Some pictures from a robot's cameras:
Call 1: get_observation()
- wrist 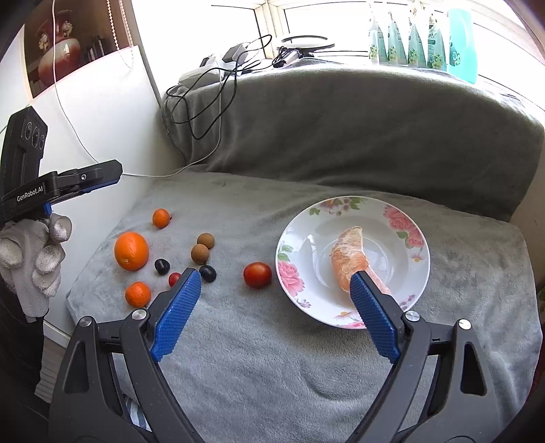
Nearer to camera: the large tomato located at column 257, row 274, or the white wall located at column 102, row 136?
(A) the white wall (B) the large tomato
(B)
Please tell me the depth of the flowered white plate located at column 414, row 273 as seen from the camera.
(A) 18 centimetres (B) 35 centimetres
(A)
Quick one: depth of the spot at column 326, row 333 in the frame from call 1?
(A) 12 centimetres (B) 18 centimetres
(B)
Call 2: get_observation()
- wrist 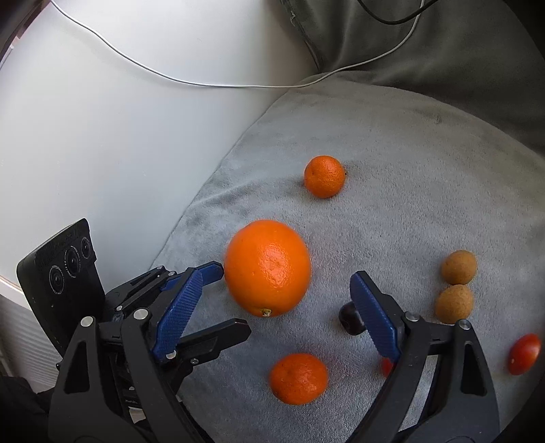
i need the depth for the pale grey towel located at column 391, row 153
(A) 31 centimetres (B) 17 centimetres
(B)
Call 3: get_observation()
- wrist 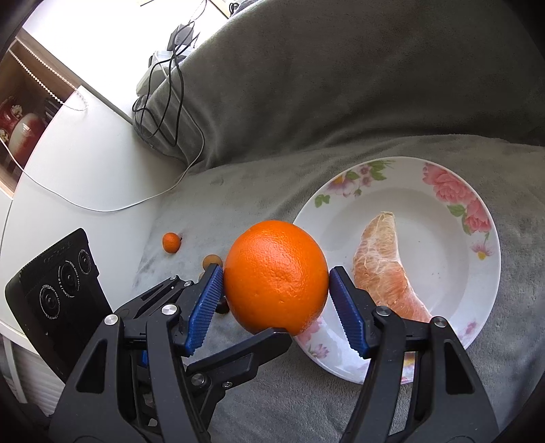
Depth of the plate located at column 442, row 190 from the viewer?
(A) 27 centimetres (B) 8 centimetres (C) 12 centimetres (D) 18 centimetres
(C)
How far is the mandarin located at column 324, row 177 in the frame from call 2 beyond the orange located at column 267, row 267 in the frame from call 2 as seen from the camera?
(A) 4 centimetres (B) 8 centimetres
(A)
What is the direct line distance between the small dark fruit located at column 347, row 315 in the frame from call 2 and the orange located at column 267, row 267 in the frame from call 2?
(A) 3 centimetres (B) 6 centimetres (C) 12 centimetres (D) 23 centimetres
(B)
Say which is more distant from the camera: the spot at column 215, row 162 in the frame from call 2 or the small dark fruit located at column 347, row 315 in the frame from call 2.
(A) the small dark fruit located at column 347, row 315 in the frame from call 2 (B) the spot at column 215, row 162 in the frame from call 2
(B)
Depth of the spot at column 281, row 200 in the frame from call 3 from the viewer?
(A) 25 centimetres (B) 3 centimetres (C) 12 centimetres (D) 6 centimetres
(A)
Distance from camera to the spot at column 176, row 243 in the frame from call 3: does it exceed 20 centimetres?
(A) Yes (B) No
(A)
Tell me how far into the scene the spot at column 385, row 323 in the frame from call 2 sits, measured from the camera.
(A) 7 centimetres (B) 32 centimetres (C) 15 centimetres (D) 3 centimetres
(A)
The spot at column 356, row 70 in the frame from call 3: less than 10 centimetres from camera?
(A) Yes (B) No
(B)
